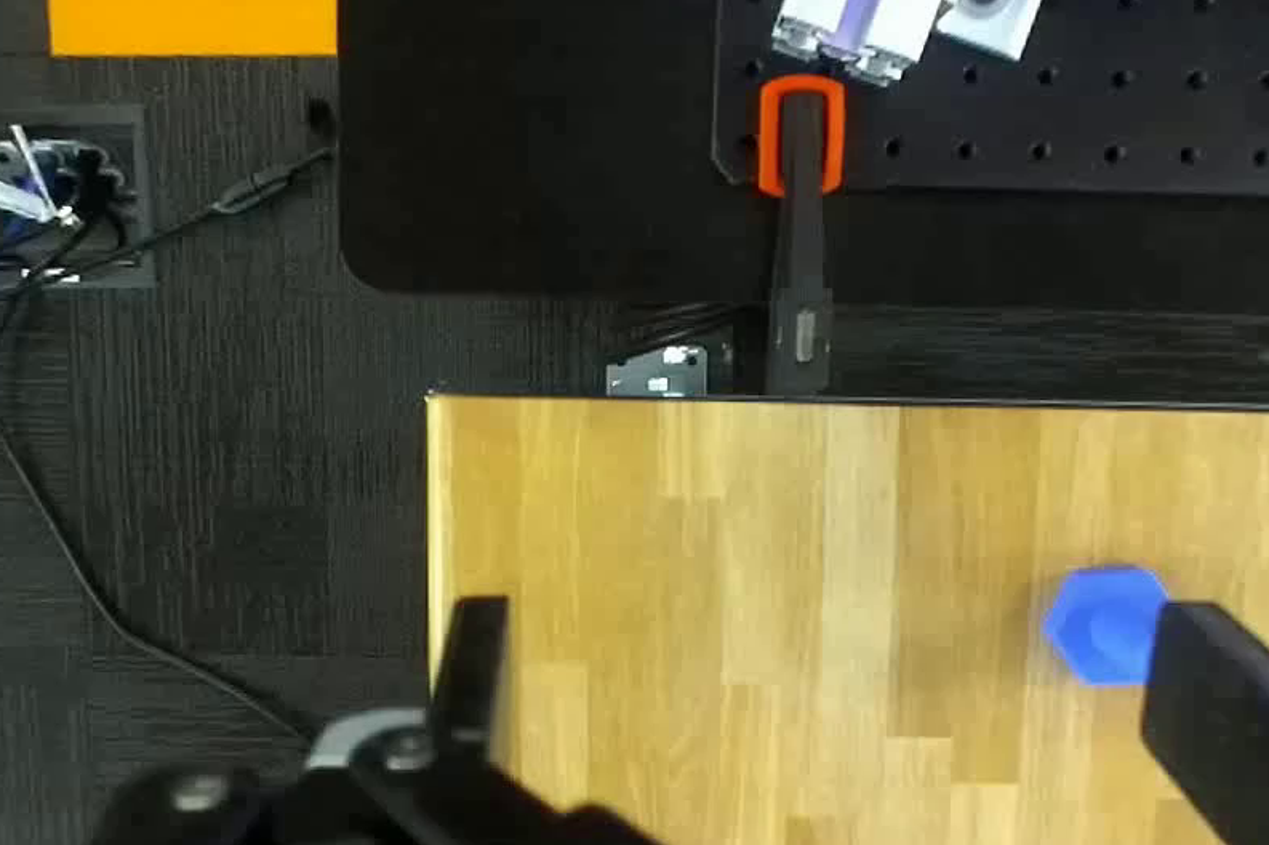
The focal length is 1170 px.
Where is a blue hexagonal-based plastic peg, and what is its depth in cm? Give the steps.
Pixel: (1111, 599)
Opposite edges: (1086, 682), (1117, 566)
Size in pixels = sqrt((1117 - 1086)^2 + (682 - 566)^2) = 120 px
Real size: about 4.6 cm
Depth = focal length * real size / size in pixels = 1170 * 4.6 / 120 = 44.9 cm
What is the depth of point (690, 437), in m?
0.47
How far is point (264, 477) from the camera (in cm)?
124.7
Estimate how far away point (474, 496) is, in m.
0.47
